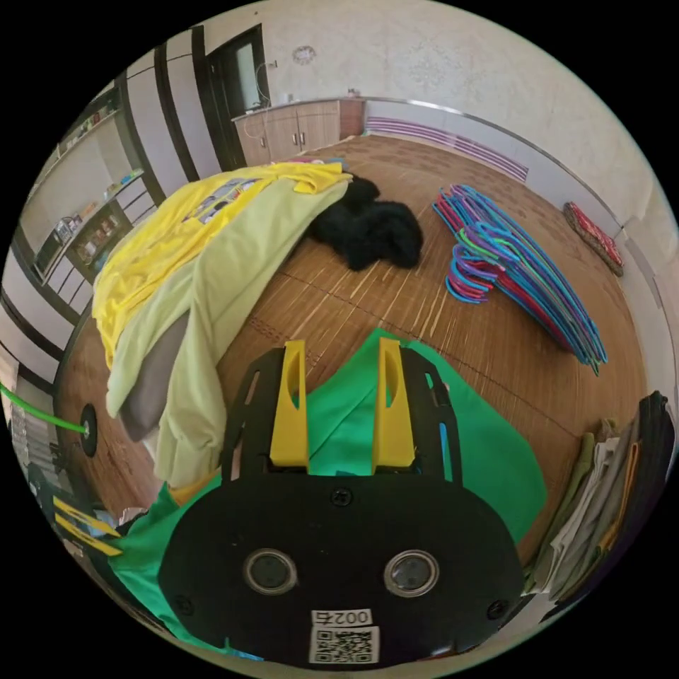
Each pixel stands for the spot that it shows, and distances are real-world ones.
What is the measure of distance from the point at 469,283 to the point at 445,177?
2.617 ft

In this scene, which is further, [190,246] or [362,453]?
[190,246]

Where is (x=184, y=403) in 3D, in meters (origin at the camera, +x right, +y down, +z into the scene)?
(-0.188, 0.071, 0.187)

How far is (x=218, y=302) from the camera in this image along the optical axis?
24.2 cm

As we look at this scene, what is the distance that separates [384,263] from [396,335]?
0.478 feet

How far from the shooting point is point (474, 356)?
25.6 cm

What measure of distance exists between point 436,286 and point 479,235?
126 mm

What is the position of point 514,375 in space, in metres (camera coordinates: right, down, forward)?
(0.271, 0.050, 0.241)

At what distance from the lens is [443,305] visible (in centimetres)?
29.5

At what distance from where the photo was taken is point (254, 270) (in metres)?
0.278

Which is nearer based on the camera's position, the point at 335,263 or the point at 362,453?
the point at 362,453

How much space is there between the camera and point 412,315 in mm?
285

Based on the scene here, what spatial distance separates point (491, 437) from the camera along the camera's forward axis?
19.2cm

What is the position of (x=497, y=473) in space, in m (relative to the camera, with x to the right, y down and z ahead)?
(0.188, 0.156, 0.165)

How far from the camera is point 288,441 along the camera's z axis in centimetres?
6.4

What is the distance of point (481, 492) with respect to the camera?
0.156 meters

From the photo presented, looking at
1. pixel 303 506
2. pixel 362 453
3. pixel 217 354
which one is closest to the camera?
pixel 303 506

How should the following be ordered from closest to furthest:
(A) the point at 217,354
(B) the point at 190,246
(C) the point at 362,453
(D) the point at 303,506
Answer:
1. (D) the point at 303,506
2. (C) the point at 362,453
3. (A) the point at 217,354
4. (B) the point at 190,246

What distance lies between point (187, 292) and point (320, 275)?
0.715 feet

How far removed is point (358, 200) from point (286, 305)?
283mm

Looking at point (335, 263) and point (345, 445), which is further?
point (335, 263)

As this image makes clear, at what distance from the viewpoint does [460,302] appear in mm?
299

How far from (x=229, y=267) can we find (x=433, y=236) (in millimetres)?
411
